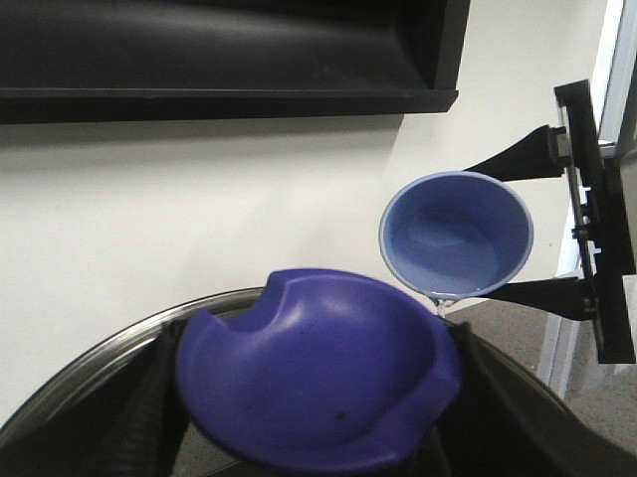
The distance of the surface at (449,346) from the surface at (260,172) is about 40.1 cm.
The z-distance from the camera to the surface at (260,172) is 48.3 cm.
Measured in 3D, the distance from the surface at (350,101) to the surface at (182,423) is 38.3 cm.
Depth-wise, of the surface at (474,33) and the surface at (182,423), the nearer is the surface at (182,423).
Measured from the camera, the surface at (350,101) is 44.2 cm away.
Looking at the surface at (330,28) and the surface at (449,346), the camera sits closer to the surface at (449,346).
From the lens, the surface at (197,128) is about 43.6 cm away.
